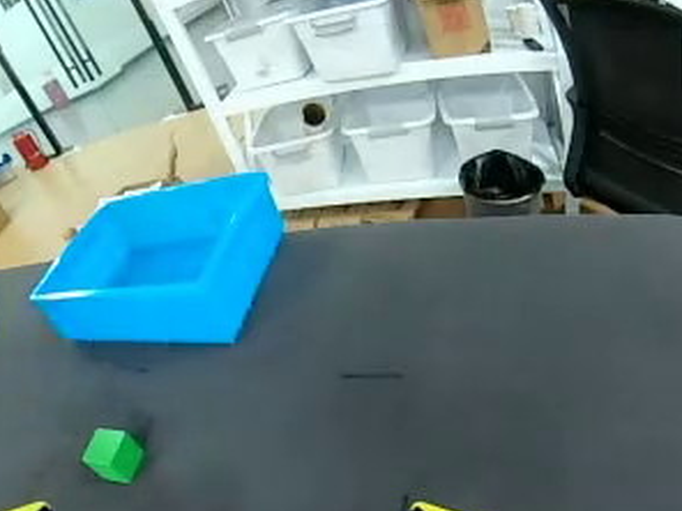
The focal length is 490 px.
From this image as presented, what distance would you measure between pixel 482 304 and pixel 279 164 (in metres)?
1.365

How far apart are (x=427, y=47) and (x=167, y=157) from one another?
6.073 feet

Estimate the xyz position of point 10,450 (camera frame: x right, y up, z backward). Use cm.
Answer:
(-31.3, -17.8, -35.9)

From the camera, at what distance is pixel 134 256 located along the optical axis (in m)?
0.556

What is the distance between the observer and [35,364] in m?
0.450

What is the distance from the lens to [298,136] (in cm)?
163.5

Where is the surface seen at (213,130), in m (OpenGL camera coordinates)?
(-0.748, 0.787, -2.853)

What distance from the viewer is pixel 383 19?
1200mm

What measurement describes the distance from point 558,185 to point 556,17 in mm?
613

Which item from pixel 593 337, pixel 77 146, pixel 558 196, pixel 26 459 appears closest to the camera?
pixel 593 337

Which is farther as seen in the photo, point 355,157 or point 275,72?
point 355,157

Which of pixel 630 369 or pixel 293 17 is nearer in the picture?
pixel 630 369

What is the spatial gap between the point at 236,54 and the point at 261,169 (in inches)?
17.88

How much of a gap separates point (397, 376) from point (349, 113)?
1.384m

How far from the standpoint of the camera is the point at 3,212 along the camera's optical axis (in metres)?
2.967

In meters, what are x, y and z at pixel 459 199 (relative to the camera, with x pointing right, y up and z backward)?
(0.427, 0.210, -1.716)

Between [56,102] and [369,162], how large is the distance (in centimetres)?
324.5

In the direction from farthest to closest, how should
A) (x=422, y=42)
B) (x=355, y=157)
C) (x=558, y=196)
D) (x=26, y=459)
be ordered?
1. (x=355, y=157)
2. (x=558, y=196)
3. (x=422, y=42)
4. (x=26, y=459)

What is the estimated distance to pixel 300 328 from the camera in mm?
393

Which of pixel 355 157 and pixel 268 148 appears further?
pixel 355 157

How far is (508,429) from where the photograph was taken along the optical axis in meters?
0.279

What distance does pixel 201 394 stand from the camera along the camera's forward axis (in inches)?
14.27

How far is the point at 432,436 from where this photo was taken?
0.289m
